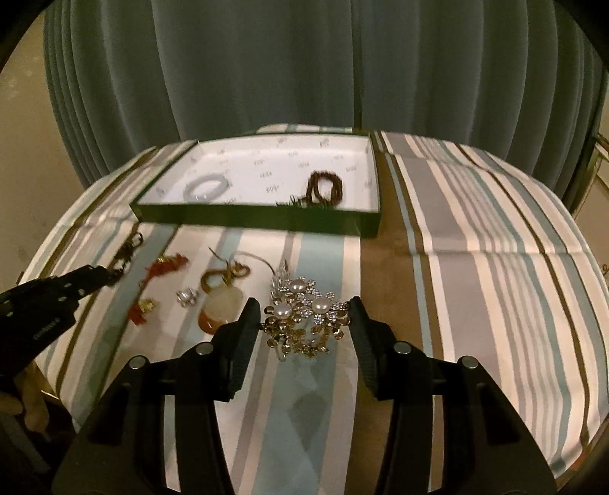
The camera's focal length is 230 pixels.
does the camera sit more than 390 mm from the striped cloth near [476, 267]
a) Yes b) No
b
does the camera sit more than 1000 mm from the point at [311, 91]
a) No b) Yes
a
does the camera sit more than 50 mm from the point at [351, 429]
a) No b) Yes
b
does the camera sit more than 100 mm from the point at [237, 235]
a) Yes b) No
a
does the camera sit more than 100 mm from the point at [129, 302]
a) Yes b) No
a
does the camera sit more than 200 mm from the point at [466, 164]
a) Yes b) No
a
